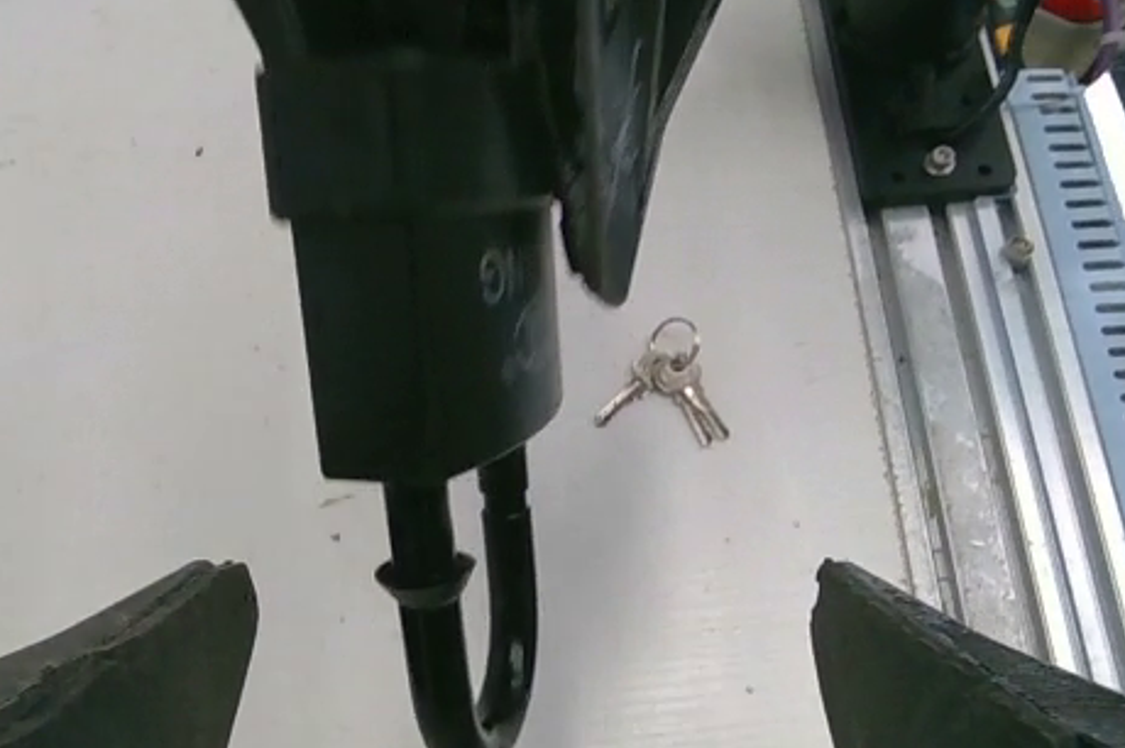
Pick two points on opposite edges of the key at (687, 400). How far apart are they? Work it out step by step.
Actual size ≈ 4.1 cm
Endpoints: (670, 360), (708, 445)
Size in the image = √((708 - 670)² + (445 - 360)²) = 93 px
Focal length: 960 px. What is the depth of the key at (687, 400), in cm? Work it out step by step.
Depth = focal length × actual size / size in the image = 960 × 4.1 / 93 = 42.3 cm
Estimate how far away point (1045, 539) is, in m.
0.386
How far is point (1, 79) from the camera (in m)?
0.512
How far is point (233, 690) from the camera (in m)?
0.141
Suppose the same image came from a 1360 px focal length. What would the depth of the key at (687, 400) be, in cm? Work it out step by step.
Depth = focal length × actual size / size in the image = 1360 × 4.1 / 93 = 60.0 cm
